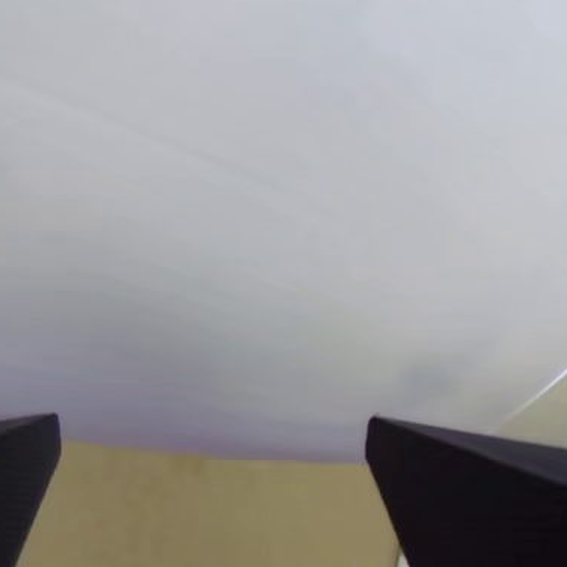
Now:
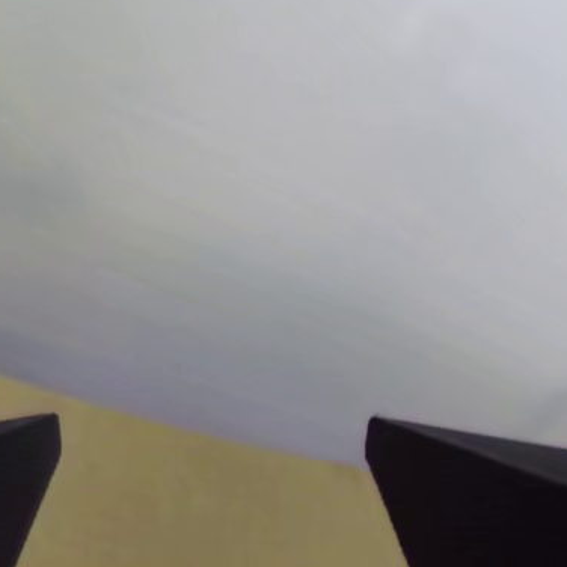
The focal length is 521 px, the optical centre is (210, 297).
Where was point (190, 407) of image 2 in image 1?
[21, 391]
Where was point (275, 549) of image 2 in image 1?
[98, 563]
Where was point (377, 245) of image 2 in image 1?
[206, 205]
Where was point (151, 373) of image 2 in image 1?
out of view
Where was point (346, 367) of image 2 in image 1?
[187, 341]
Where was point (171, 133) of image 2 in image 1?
out of view
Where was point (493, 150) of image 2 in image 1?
[349, 90]
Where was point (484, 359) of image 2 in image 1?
[353, 326]
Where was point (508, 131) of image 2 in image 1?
[369, 68]
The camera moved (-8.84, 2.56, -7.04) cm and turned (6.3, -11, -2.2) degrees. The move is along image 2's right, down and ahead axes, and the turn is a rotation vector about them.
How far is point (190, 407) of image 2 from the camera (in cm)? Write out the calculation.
Match in image 1: (21, 391)
Lens distortion: too large to triangulate
Depth ≈ 66.5 cm
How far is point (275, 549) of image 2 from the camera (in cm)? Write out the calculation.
Match in image 1: (98, 563)
Lens distortion: too large to triangulate
Depth ≈ 43.7 cm
